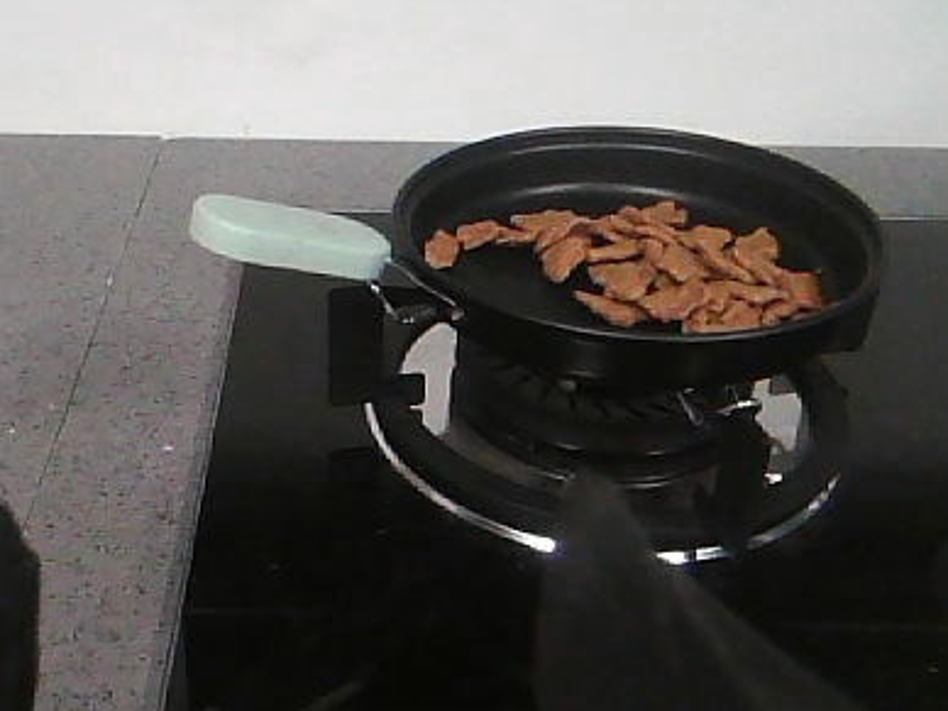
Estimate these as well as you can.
Horizontally in the camera view, the space between the pale-green handle and the burner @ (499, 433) lies on which side of the burner, right or left? Left
If I'm facing the camera, should I look to my left or right of the burner to find the pale-green handle? Right
If this photo were flipped upside down, would the pale-green handle appear below the burner? Yes
